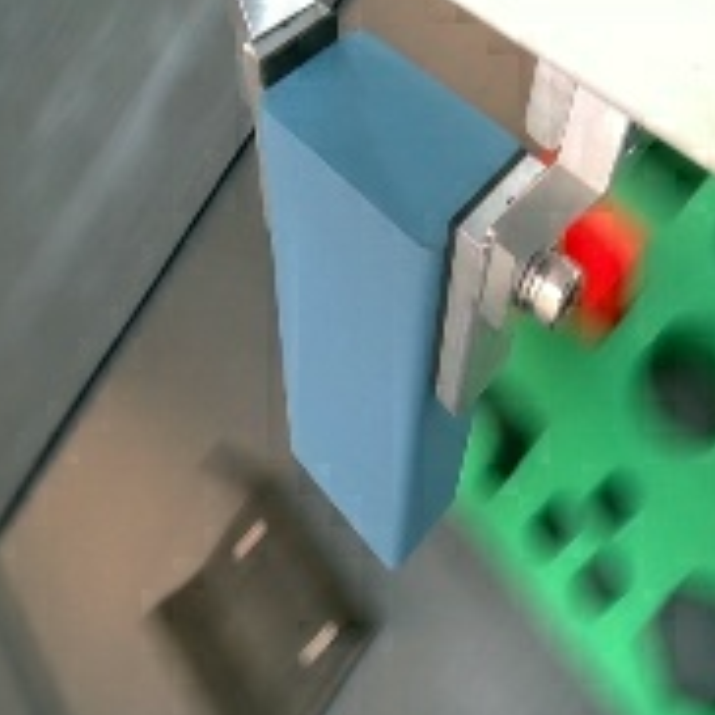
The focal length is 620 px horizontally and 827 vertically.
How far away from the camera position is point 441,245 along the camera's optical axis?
111 millimetres

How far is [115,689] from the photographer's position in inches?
17.97

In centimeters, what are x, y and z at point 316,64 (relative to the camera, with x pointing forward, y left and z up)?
(13.6, 0.9, 4.8)

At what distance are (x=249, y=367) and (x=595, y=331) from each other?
25.4 centimetres

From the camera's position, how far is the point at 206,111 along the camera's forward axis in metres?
0.51

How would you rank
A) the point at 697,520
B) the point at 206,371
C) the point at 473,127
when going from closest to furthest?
1. the point at 473,127
2. the point at 697,520
3. the point at 206,371

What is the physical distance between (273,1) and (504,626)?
32.2 centimetres

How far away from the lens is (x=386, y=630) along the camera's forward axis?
1.303ft

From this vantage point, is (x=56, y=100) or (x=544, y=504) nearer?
(x=544, y=504)

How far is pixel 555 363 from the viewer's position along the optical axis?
349 millimetres

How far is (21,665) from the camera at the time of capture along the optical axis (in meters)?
0.48

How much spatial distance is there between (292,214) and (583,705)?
12.28 inches

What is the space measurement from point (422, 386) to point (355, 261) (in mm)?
26

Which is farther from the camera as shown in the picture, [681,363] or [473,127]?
[681,363]

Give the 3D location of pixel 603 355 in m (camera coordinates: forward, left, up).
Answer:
(0.341, -0.136, 0.001)

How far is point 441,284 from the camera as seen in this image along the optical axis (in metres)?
0.12

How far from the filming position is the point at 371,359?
0.459 feet

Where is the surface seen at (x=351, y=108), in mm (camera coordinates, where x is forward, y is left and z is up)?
(130, 1, 39)

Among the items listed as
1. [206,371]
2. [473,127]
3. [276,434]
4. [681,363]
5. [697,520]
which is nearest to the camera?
[473,127]

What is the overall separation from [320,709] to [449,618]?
97mm

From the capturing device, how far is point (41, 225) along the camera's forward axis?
49.2 cm

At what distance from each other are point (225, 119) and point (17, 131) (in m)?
0.16

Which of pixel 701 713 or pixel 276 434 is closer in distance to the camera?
pixel 701 713
